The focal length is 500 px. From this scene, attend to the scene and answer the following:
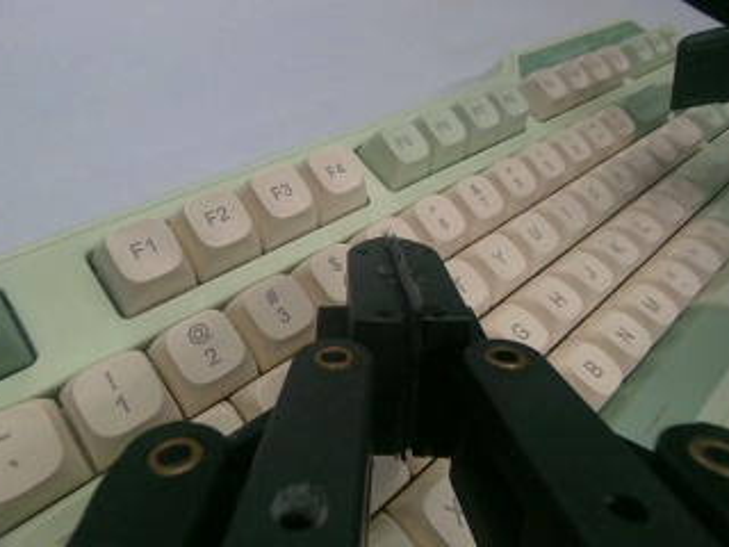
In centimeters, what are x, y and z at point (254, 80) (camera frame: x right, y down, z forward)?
(-4.9, -8.5, 21.7)

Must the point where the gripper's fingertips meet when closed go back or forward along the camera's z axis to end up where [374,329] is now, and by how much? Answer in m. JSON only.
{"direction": "back", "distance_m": 0.036}

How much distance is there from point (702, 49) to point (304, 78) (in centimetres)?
15.2

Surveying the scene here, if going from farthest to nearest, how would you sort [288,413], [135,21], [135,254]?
[135,21], [135,254], [288,413]

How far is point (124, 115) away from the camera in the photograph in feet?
0.60

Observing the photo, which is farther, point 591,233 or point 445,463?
point 591,233

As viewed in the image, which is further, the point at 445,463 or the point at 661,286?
the point at 661,286

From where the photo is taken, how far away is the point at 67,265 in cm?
10.8

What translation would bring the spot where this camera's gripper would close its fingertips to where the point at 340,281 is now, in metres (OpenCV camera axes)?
(-0.010, 0.000, 0.009)

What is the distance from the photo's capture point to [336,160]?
5.53 inches

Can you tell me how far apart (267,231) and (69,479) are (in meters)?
0.07

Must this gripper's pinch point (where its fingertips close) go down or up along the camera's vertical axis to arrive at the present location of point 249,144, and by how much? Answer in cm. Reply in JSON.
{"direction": "up", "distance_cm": 5.3}

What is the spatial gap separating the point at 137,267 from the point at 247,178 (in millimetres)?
38

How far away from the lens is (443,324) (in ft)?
0.25

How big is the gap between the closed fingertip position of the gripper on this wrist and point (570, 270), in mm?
71

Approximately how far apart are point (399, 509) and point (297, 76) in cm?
19.2

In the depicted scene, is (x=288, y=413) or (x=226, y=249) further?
(x=226, y=249)

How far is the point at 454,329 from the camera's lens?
0.08 metres

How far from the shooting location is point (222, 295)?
0.379 ft

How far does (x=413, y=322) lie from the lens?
3.04 inches

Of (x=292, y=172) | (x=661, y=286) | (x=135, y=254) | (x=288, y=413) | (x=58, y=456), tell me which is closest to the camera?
(x=288, y=413)

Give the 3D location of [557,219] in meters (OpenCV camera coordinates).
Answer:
(0.062, -0.017, 0.163)

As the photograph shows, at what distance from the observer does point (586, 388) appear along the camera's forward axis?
0.13m

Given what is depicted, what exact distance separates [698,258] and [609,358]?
6.6 cm

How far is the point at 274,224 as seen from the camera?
0.408ft

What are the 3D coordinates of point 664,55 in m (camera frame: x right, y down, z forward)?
(0.151, -0.110, 0.258)

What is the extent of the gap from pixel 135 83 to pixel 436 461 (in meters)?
0.18
